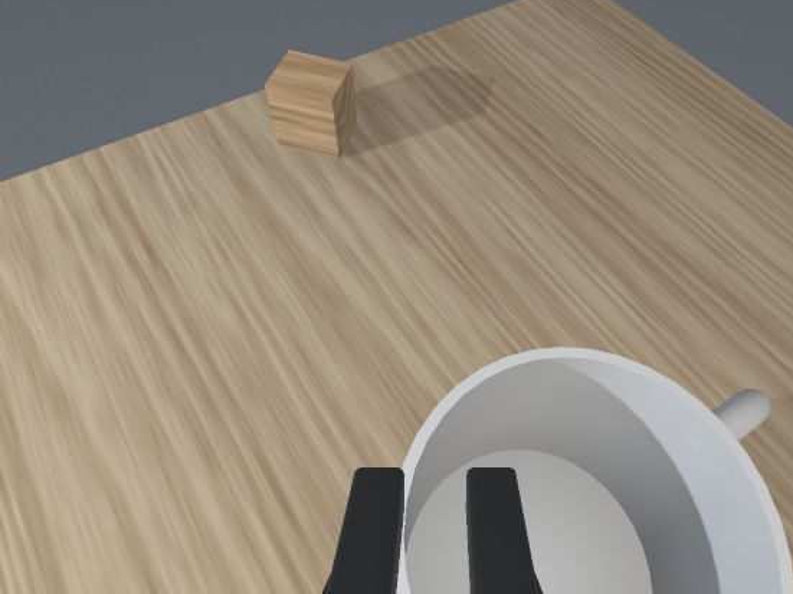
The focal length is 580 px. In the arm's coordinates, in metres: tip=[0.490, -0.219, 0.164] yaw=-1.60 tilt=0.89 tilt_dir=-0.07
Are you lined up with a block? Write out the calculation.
Block: pixel (313, 104)
Where the gripper would land if it went straight down: (419, 576)
Error right in the image ~ -0.058 m
Error up in the image ~ 0.194 m
Image right, in the arm's axes = (cos(yaw), sin(yaw)) = (cos(-1.60), sin(-1.60)) = (-0.029, -1.000)
Image up, in the arm's axes = (-sin(yaw), cos(yaw)) = (1.000, -0.029)
Move = error right * image right + error up * image up = -0.058 * (-0.029, -1.000) + 0.194 * (1.000, -0.029) = (0.196, 0.052) m
Target = tip + move = (0.490, -0.219) + (0.196, 0.052) = (0.686, -0.167) m
Distance to move = sqrt(0.196**2 + 0.052**2) = 0.203 m
Lined up (within 0.02 m)? 0.203 >= 0.02, so no
